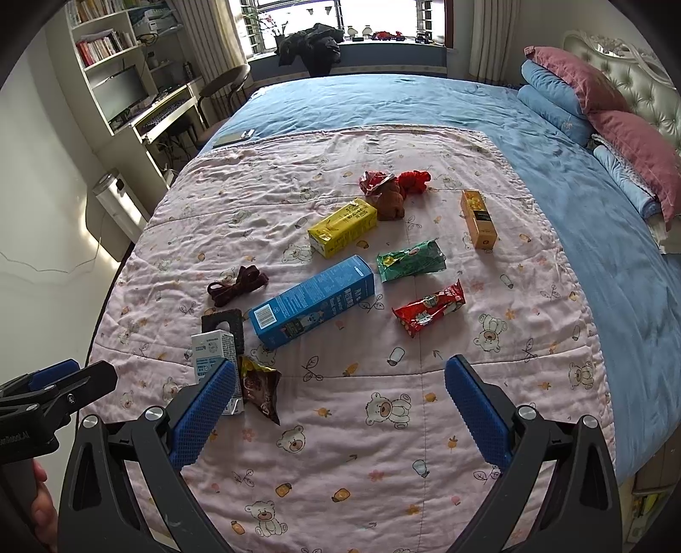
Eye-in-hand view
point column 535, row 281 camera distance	0.36 m
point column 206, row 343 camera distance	0.31 m
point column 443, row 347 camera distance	0.33 m
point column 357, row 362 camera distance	0.34 m
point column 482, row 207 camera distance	0.41 m
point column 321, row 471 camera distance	0.26 m
